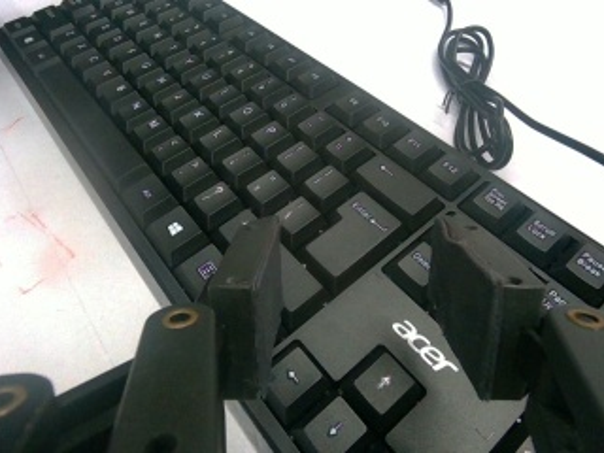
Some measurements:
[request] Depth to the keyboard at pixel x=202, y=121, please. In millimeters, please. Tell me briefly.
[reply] In camera coordinates, the keyboard at pixel x=202, y=121 has a depth of 192 mm.
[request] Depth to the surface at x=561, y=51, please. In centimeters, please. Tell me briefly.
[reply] In camera coordinates, the surface at x=561, y=51 has a depth of 24.6 cm.
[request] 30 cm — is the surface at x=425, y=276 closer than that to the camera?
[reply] yes
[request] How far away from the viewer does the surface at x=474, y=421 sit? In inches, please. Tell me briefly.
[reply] The camera is separated from the surface at x=474, y=421 by 4.5 in.
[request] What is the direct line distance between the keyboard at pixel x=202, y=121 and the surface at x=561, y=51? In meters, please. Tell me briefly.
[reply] The distance separating the keyboard at pixel x=202, y=121 and the surface at x=561, y=51 is roughly 0.222 m.
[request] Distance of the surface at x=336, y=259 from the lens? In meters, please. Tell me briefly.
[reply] Measured from the camera, the surface at x=336, y=259 is 0.143 m away.
